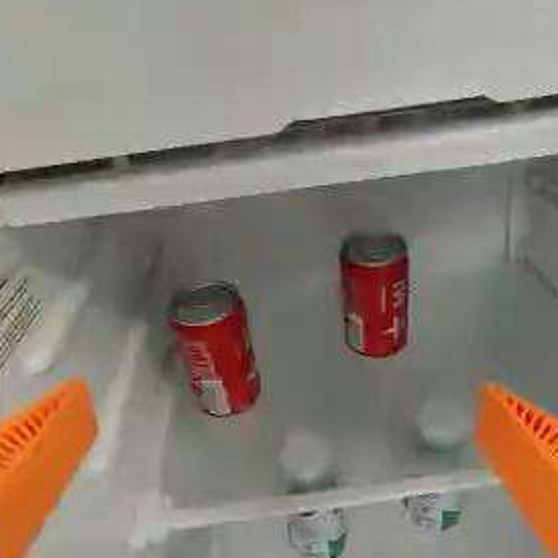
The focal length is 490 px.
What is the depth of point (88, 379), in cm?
28.9
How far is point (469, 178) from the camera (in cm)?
51.2
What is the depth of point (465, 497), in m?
0.479
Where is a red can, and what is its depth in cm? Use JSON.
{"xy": [212, 332], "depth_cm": 35.0}
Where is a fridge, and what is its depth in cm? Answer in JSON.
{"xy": [9, 60], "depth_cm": 16.2}
